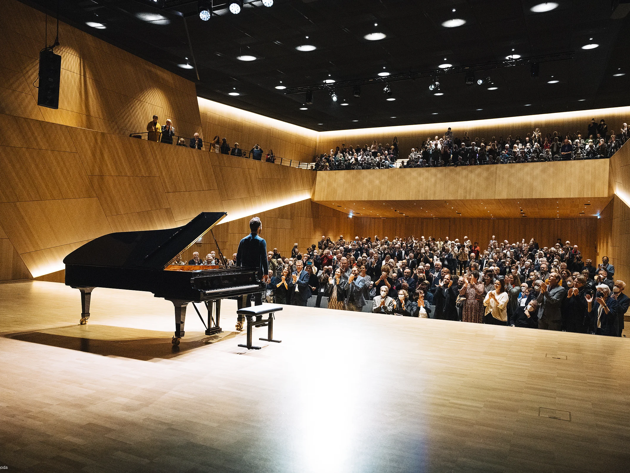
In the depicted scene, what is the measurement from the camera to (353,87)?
13817mm

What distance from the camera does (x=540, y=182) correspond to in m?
13.8

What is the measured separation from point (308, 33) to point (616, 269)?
28.9ft

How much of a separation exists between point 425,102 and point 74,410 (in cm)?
1429

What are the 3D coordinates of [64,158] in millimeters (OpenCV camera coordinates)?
(-4917, -1522, 9694)

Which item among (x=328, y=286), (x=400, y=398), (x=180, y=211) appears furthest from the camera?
(x=180, y=211)

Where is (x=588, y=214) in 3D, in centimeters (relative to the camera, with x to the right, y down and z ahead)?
(927, -75, 1638)

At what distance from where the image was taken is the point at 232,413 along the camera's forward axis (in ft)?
9.74

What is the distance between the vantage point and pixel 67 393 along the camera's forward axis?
327cm

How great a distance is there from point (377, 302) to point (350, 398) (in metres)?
3.84

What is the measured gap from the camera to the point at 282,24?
9617mm

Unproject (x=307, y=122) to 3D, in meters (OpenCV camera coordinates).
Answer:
(-0.28, -4.40, 18.95)

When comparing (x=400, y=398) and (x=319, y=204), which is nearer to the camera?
(x=400, y=398)

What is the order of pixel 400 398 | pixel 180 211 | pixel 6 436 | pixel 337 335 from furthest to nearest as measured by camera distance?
pixel 180 211 > pixel 337 335 > pixel 400 398 > pixel 6 436

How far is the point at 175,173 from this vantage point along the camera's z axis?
476 inches

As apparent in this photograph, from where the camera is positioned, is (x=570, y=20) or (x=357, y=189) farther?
(x=357, y=189)

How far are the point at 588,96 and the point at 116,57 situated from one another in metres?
12.9

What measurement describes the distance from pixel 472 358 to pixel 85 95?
10175 millimetres

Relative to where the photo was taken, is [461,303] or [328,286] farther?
[328,286]

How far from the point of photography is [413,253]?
12.1 meters

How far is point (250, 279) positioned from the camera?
512 centimetres

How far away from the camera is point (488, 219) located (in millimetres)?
18946

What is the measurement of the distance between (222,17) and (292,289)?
5.39 meters
